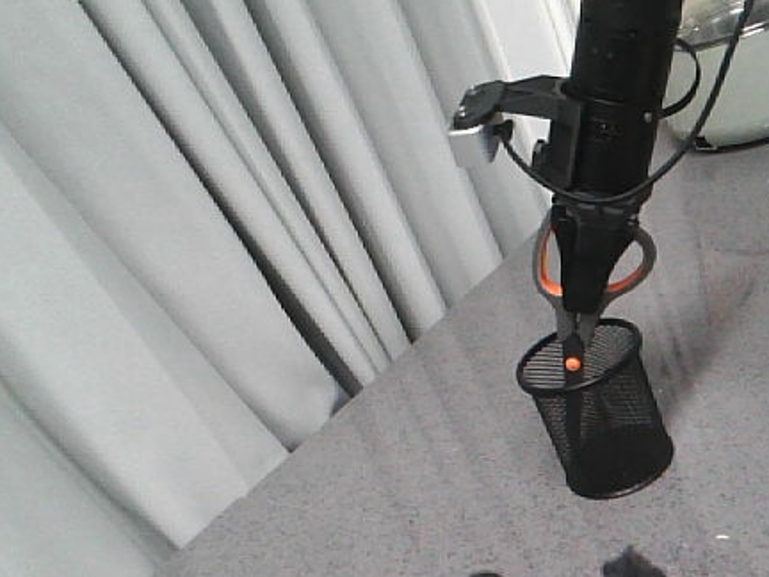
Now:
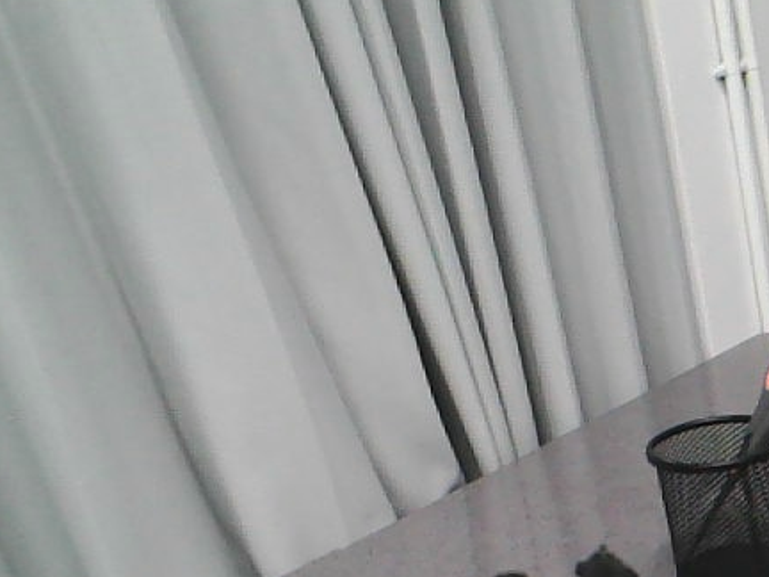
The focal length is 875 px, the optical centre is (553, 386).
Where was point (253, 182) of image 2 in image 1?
[42, 160]
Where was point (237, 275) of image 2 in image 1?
[57, 269]
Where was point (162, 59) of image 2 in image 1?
out of view
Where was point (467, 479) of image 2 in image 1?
[347, 394]
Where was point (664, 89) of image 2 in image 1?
out of view
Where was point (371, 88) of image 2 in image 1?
[139, 23]
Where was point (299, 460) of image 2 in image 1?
[178, 430]
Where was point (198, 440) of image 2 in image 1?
[69, 439]
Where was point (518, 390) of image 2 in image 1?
[376, 296]
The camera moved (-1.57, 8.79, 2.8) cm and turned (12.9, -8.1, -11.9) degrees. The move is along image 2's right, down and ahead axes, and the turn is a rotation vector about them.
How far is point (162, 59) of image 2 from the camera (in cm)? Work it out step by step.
Match in image 1: out of view, so can't triangulate
Depth ≈ 62.3 cm
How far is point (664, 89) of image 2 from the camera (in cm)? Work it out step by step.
Match in image 1: out of view, so can't triangulate
Depth ≈ 105.6 cm
